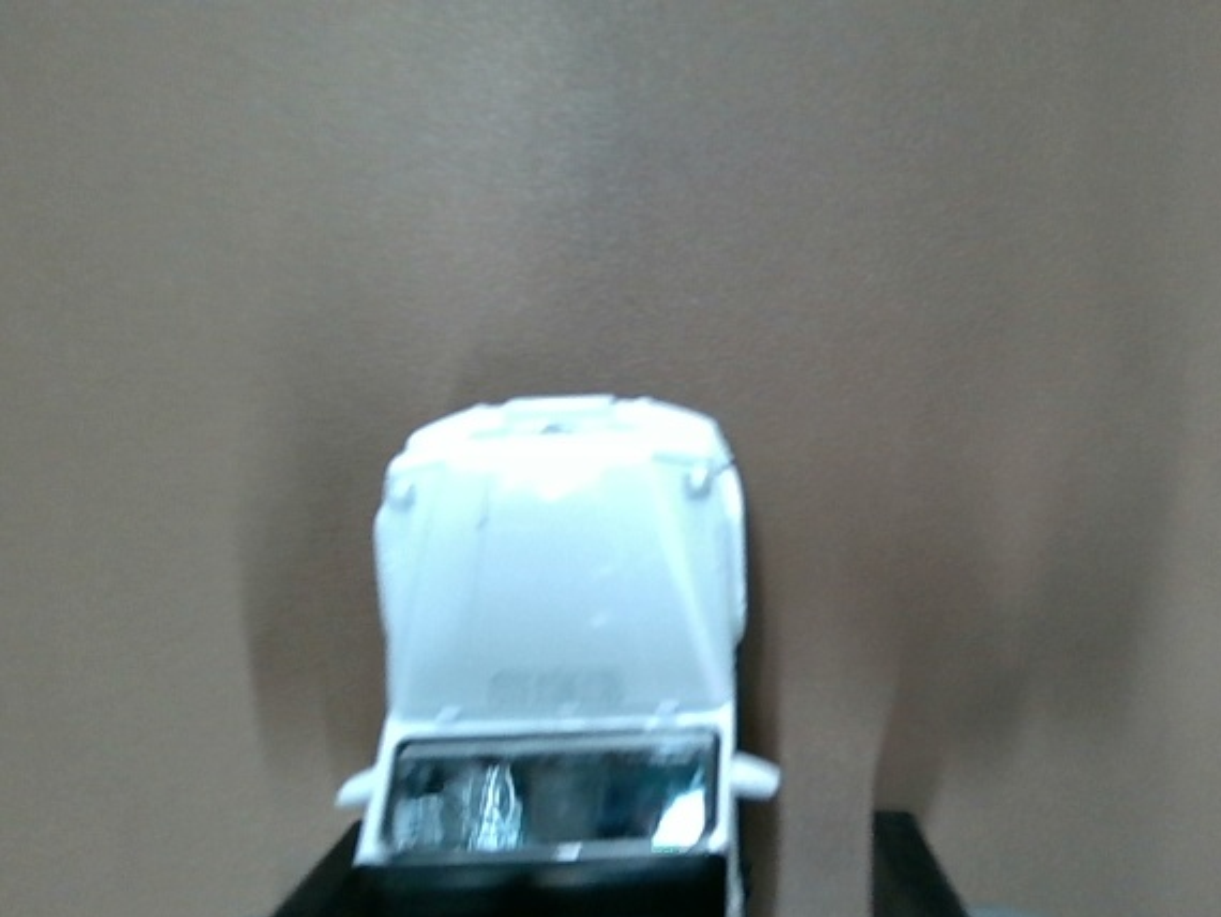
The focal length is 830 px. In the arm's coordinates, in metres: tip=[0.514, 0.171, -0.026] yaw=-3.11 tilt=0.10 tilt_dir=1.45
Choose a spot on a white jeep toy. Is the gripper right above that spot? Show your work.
White jeep toy: at (562, 710)
Where the gripper would land: (640, 837)
Gap right in the picture: about -0.008 m
Gap up in the picture: about 0.042 m
Picture right, in the arm's axes = (cos(yaw), sin(yaw)) = (cos(-3.11), sin(-3.11)) = (-1.000, -0.032)
Picture up, in the arm's axes = (-sin(yaw), cos(yaw)) = (0.032, -1.000)
Move = gap right * picture right + gap up * picture up = -0.008 * (-1.000, -0.032) + 0.042 * (0.032, -1.000) = (0.009, -0.042) m
New position = tip + move = (0.514, 0.171) + (0.009, -0.042) = (0.523, 0.129) m
Distance to move = sqrt(0.009^2 + (-0.042)^2) = 0.043 m
Lined up (within 0.02 m)? 0.043 >= 0.02, so no
